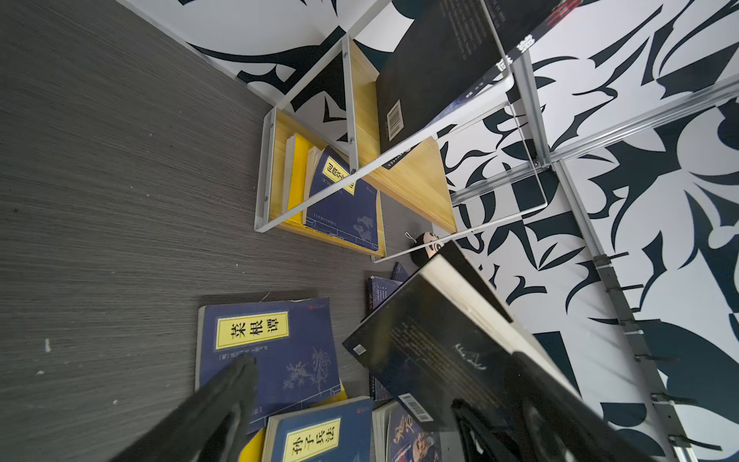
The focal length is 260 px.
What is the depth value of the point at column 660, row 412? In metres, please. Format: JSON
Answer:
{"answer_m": 0.587}
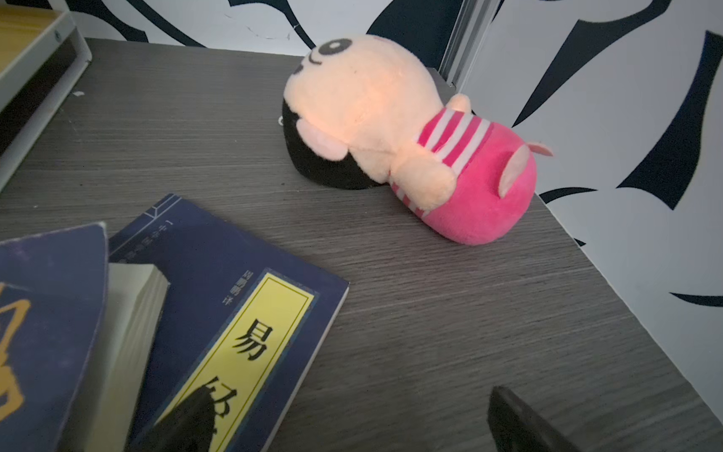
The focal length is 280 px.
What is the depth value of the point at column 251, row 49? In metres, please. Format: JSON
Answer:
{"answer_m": 0.383}
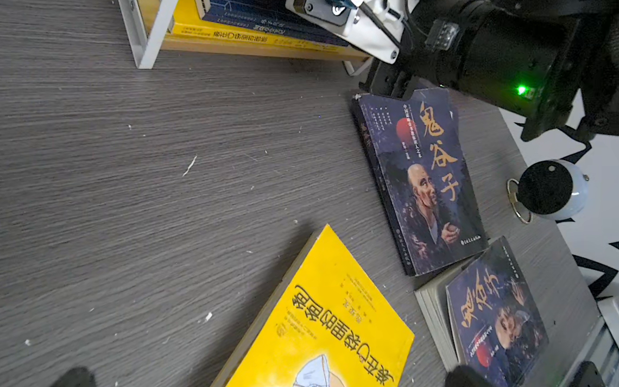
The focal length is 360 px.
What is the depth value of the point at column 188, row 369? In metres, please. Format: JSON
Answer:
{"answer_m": 0.255}
